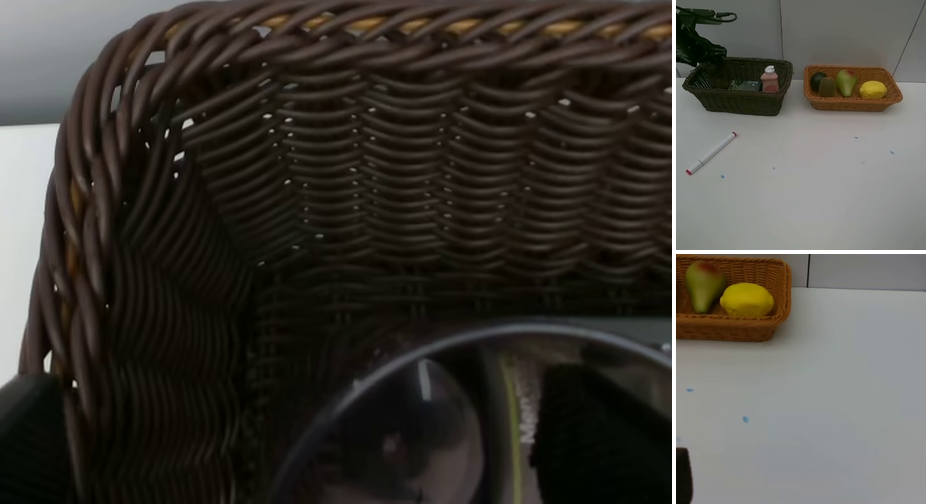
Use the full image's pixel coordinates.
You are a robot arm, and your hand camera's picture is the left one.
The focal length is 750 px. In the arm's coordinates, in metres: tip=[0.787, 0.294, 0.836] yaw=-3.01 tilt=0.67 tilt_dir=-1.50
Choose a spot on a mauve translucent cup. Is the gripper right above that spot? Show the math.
Mauve translucent cup: at (398, 421)
Spot straight below the gripper: (275, 401)
Gap right in the image ≈ 0.029 m
Gap up in the image ≈ -0.006 m
Image right, in the arm's axes = (cos(yaw), sin(yaw)) = (cos(-3.01), sin(-3.01)) = (-0.991, -0.131)
Image up, in the arm's axes = (-sin(yaw), cos(yaw)) = (0.131, -0.991)
Move = gap right * image right + gap up * image up = 0.029 * (-0.991, -0.131) + (-0.006) * (0.131, -0.991) = (-0.030, 0.002) m
Goal = tip + move = (0.787, 0.294) + (-0.030, 0.002) = (0.757, 0.296) m
Distance to move = sqrt((-0.030)^2 + 0.002^2) = 0.030 m
Lined up (within 0.02 m)? 0.030 >= 0.02, so no
